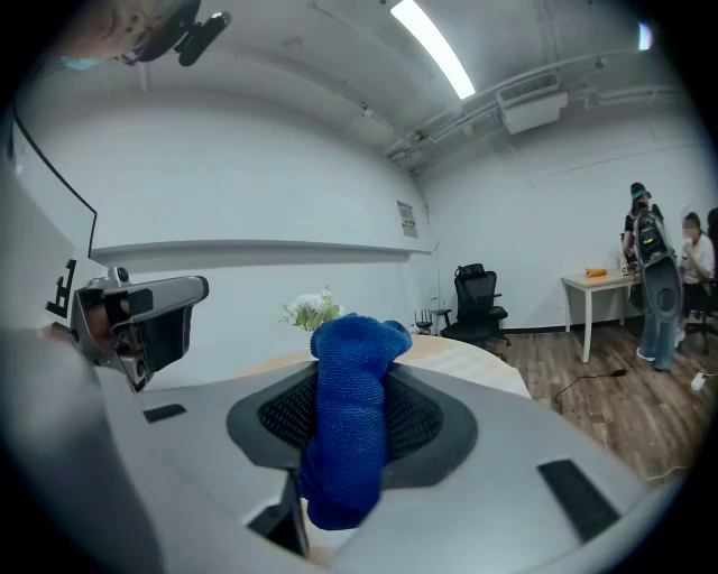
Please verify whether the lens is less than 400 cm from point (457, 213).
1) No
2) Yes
2
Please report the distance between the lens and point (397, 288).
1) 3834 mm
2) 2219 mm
2
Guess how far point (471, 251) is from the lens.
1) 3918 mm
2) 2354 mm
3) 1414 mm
2
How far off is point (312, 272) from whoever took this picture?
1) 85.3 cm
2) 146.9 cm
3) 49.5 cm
2
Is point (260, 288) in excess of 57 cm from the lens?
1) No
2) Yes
2
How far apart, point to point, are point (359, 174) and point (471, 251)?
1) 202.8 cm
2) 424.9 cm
1
